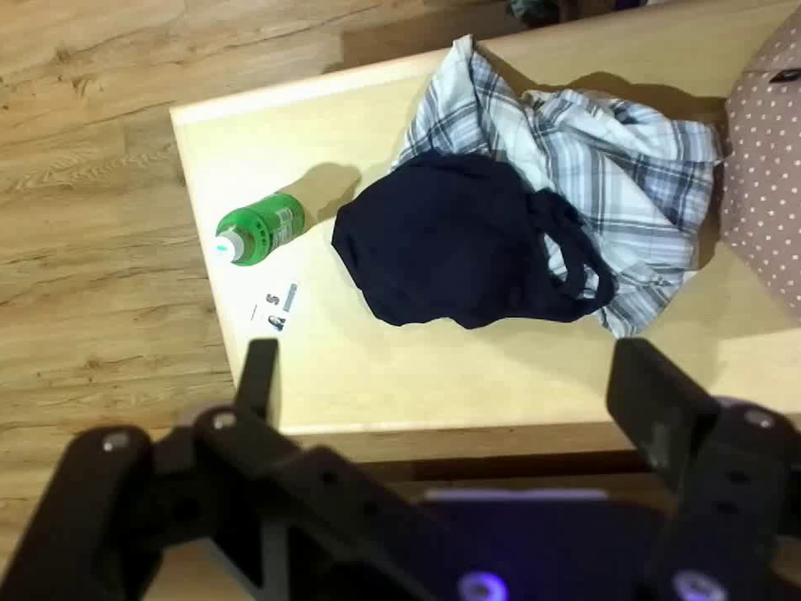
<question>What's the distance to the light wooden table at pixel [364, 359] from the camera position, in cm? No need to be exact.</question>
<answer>87 cm.</answer>
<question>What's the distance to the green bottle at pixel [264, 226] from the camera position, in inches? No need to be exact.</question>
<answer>27 in.</answer>
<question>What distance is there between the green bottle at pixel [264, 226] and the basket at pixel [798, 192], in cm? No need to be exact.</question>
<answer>52 cm.</answer>
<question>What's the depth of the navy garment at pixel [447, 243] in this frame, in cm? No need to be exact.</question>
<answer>73 cm.</answer>
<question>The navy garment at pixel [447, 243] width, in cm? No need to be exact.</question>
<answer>21 cm.</answer>
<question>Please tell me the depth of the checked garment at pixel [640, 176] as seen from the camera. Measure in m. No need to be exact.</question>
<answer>0.64 m.</answer>
